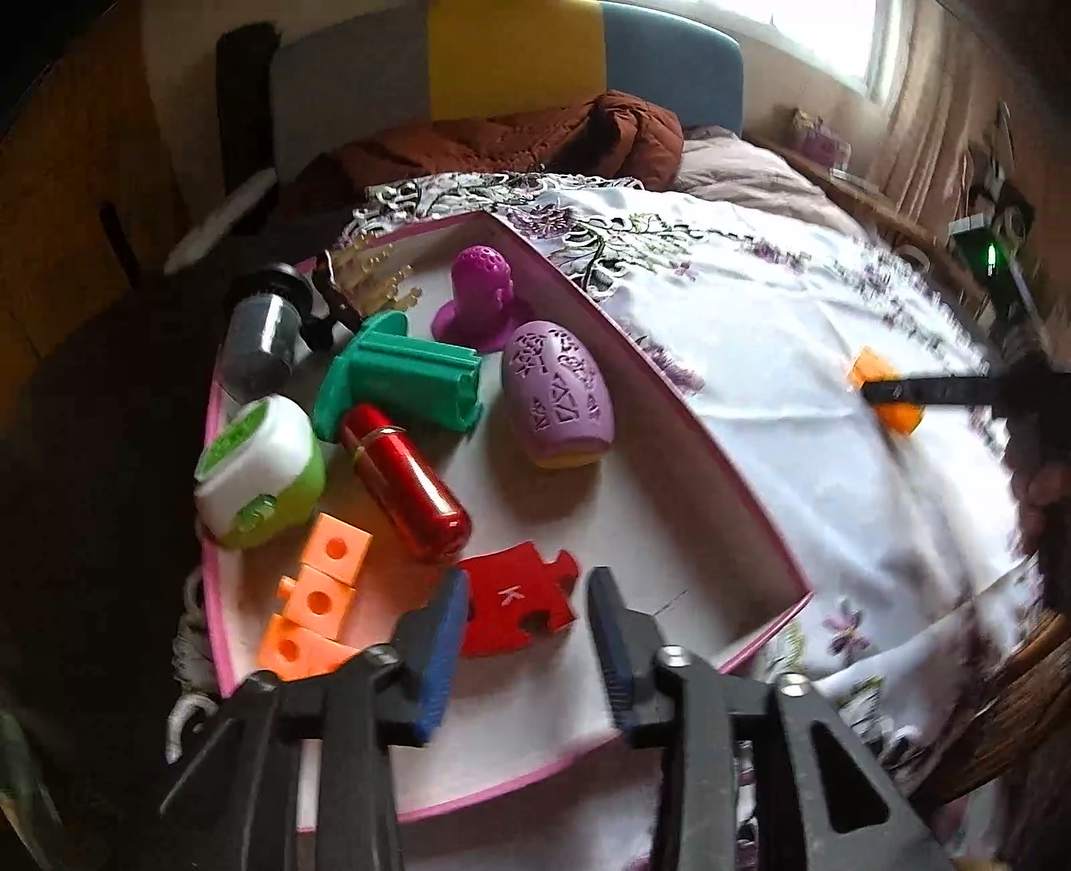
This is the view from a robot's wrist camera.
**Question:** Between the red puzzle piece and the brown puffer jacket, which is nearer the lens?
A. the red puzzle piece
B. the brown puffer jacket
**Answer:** A.

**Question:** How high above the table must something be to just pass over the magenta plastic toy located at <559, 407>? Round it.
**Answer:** 3 cm

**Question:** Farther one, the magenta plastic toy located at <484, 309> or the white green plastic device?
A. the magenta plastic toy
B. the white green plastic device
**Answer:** A.

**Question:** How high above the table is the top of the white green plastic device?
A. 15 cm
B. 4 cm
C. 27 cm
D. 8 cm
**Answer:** B.

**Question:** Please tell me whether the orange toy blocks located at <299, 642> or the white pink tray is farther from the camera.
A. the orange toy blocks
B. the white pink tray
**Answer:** B.

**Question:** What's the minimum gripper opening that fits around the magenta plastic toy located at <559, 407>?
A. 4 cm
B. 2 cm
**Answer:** A.

